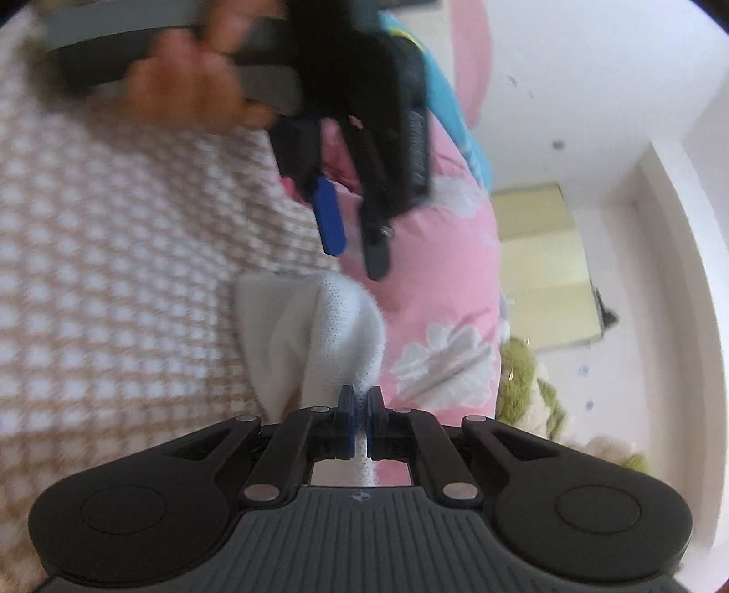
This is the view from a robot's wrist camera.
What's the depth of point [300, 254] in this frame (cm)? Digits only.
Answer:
27.7
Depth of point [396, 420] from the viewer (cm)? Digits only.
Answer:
10.1
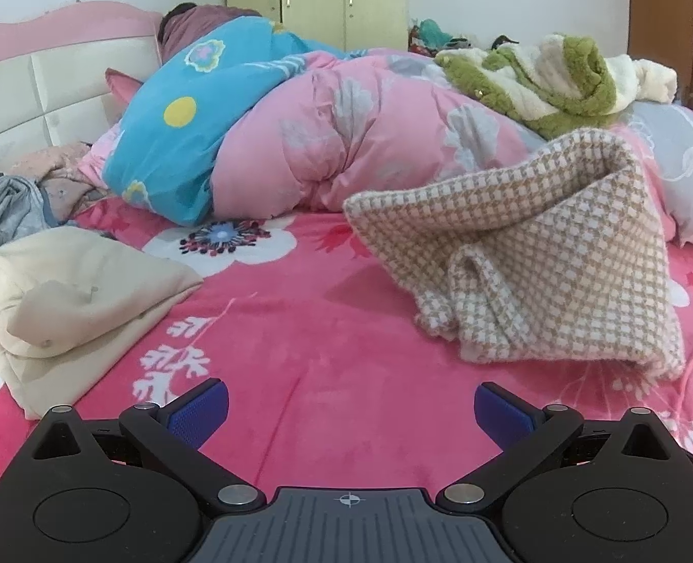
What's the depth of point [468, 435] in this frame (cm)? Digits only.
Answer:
25.8
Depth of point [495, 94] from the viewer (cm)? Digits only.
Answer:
49.9
